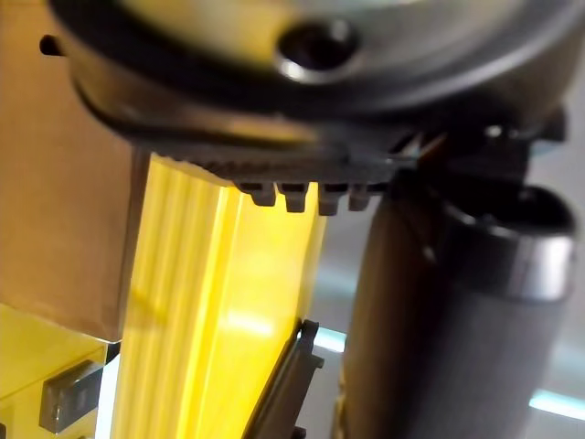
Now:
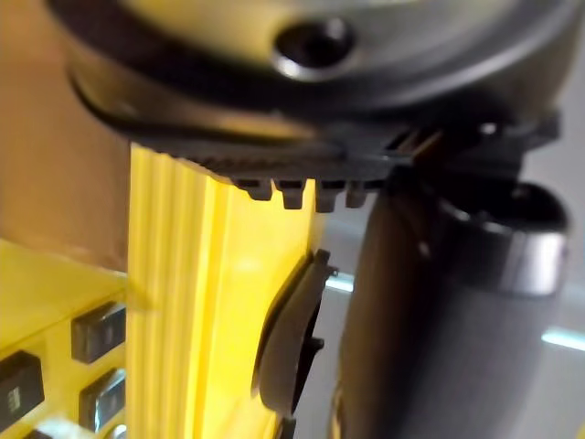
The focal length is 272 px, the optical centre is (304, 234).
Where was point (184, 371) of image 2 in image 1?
out of view
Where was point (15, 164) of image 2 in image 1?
[14, 229]
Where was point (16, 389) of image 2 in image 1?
out of view
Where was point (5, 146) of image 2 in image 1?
[7, 213]
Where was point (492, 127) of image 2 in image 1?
on the gripper
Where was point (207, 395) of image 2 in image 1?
out of view
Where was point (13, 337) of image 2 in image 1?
out of view
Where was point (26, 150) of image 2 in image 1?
[28, 218]
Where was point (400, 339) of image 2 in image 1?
on the gripper
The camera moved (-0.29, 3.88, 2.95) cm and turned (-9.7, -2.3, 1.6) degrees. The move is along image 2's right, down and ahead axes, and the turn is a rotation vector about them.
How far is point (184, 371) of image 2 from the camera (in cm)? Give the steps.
Same point in image 1: out of view, so can't triangulate
Depth by eye ≈ 15.5 cm
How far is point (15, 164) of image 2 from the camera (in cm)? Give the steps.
Same point in image 1: (14, 229)
Lens distortion: too large to triangulate
Depth by eye ≈ 40.8 cm
